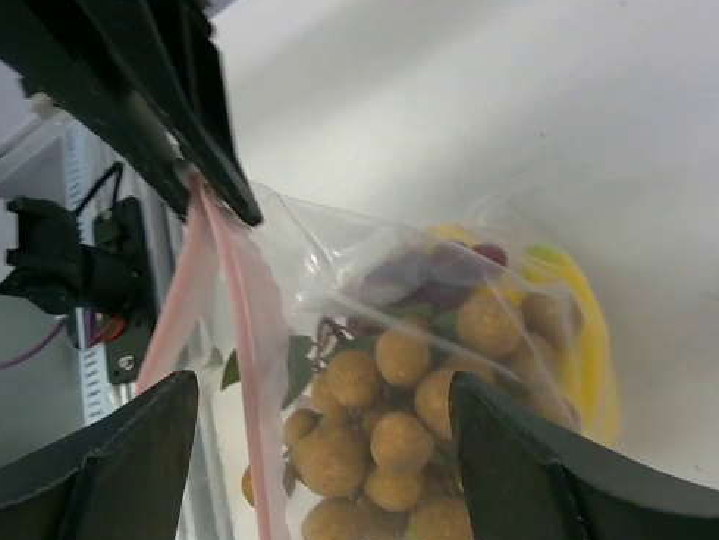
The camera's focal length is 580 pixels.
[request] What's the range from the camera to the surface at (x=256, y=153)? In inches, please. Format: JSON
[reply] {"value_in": 22.1}
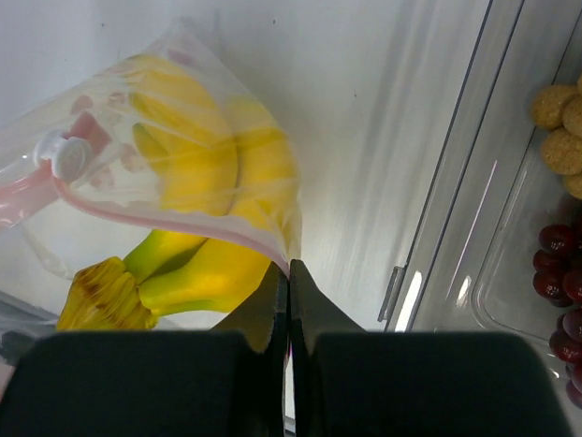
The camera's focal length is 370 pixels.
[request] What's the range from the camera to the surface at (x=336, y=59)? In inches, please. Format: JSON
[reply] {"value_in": 10.9}
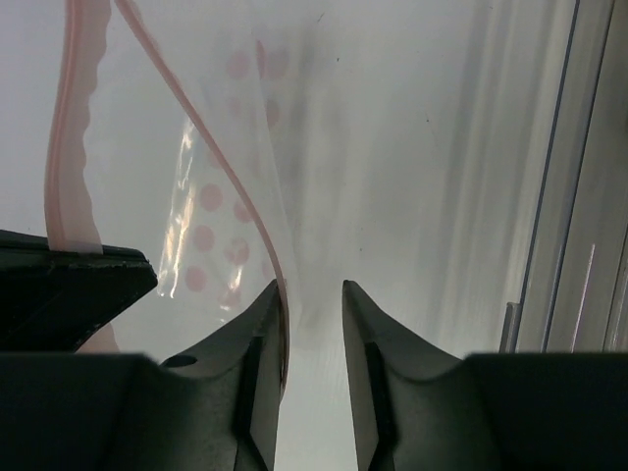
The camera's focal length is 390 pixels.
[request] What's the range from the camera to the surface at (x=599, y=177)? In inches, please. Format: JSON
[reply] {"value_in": 9.1}
